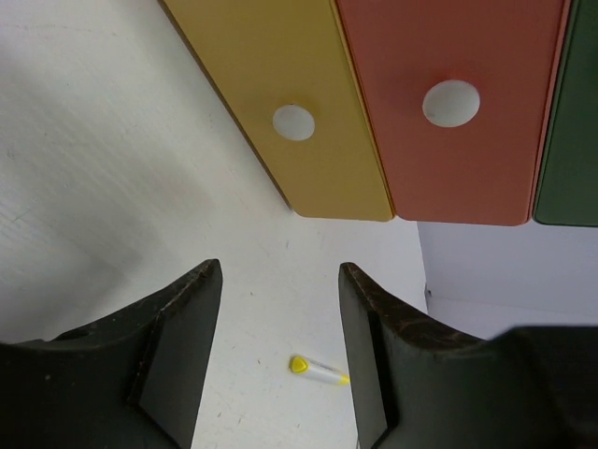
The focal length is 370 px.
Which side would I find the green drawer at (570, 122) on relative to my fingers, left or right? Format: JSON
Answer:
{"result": "right"}
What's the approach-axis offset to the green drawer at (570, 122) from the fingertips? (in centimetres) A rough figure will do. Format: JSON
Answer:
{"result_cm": 4}
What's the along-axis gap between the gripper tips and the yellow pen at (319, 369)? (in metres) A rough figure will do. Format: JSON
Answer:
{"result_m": 0.03}
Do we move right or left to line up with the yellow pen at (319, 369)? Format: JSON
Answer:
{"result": "right"}
